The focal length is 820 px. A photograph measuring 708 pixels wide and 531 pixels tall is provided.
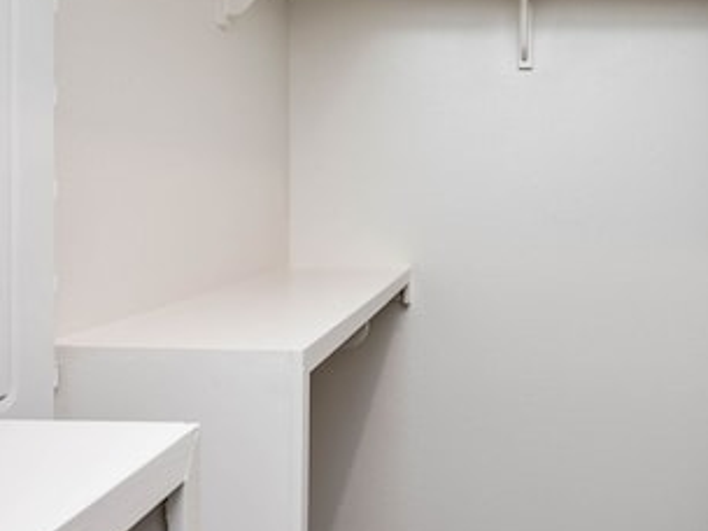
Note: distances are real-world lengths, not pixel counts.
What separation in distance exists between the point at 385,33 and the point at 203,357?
136cm

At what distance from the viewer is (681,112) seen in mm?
2042

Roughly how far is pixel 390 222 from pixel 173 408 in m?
1.21

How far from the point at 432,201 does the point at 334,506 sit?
2.83ft

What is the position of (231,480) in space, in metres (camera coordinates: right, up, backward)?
(-0.14, -0.26, -1.07)

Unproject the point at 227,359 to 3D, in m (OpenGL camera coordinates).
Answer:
(-0.15, -0.11, -1.07)

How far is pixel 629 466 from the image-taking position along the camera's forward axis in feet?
7.07

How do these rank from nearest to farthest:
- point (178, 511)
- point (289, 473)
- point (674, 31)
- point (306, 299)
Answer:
point (178, 511)
point (289, 473)
point (306, 299)
point (674, 31)

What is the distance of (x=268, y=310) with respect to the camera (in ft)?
4.61

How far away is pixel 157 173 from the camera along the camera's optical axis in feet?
4.89

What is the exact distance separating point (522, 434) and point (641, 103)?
943 millimetres

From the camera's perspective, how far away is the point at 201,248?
1687mm

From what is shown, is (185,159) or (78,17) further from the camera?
(185,159)

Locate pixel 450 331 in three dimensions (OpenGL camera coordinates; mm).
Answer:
(267, -178, -2225)

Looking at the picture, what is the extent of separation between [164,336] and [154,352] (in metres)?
0.08

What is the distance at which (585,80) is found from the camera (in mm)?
2087

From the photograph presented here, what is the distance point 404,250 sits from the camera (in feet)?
7.33

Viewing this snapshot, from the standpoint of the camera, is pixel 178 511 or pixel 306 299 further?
pixel 306 299

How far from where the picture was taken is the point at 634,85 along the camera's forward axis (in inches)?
81.1

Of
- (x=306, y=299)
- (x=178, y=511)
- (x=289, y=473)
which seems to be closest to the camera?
(x=178, y=511)

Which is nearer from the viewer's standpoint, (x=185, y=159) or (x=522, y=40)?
(x=185, y=159)

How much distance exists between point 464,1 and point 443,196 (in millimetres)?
531

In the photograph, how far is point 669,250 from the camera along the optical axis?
2085 millimetres
